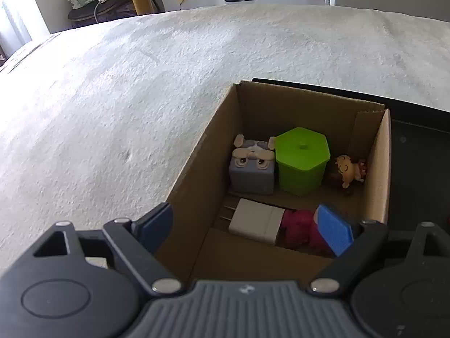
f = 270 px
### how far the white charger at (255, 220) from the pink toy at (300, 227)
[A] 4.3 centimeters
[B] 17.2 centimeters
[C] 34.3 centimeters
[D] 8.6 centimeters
[A]

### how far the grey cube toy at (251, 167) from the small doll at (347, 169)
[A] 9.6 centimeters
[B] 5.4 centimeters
[A]

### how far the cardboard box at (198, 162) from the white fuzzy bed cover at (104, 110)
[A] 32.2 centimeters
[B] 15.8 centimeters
[A]

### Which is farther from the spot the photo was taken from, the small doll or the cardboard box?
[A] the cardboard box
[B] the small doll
[B]

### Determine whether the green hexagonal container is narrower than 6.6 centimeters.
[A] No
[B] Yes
[B]

